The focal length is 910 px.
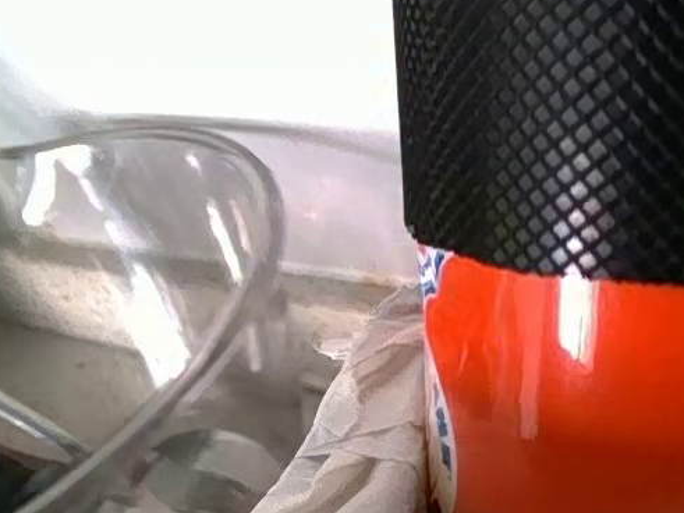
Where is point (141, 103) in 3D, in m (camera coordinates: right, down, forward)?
(-0.057, -0.044, 0.294)

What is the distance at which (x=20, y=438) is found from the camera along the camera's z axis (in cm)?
29.8

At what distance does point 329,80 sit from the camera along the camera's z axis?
240 millimetres

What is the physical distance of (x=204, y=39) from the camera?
0.259 metres

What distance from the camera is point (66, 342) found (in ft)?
1.233

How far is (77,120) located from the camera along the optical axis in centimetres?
31.9

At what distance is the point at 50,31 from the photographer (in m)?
0.297

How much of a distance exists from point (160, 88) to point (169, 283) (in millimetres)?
65

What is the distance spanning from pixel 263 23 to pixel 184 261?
94mm

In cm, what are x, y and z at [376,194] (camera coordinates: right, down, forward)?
(1.1, -1.7, 26.1)

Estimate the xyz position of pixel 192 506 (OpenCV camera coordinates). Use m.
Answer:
(-0.037, 0.064, 0.240)

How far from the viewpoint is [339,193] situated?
0.883 feet

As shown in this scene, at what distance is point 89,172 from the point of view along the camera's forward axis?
30.9 cm

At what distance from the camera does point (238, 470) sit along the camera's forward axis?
0.251m

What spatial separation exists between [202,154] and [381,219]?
0.175 feet
